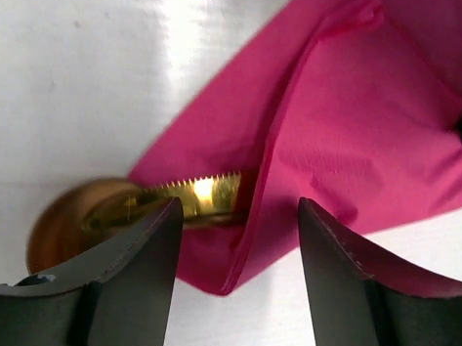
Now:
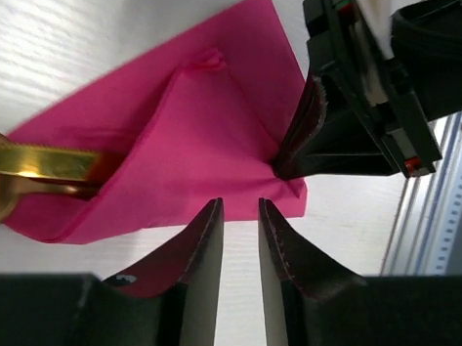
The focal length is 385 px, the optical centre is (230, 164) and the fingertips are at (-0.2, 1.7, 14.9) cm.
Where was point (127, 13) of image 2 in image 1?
out of view
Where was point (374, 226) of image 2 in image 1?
out of view
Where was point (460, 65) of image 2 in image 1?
out of view
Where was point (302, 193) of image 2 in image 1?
out of view
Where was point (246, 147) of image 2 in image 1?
[419, 117]
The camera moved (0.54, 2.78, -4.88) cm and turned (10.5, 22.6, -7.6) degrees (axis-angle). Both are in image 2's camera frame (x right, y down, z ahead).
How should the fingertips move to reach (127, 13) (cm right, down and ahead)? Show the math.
Same point in image 1: out of view, so can't triangulate
Estimated depth: about 19.8 cm
Right of the camera = (x - centre x) * depth / focal length = (127 - 230) * 19.8 / 385 = -5.3 cm
Down from the camera = (y - centre y) * depth / focal length = (13 - 164) * 19.8 / 385 = -7.8 cm
Offset = (right, down, depth) - fingertips = (-5.3, -7.8, 19.8) - (-0.2, 1.7, 14.9) = (-5.1, -9.5, 4.9) cm
Between the fingers? no
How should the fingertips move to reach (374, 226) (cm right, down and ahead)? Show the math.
Same point in image 1: out of view, so can't triangulate
Estimated depth: about 35.8 cm
Right of the camera: about 13.7 cm
Down from the camera: about 5.8 cm
Offset = (right, down, depth) - fingertips = (13.7, 5.8, 35.8) - (-0.2, 1.7, 14.9) = (13.9, 4.1, 20.9) cm
Between the fingers? no
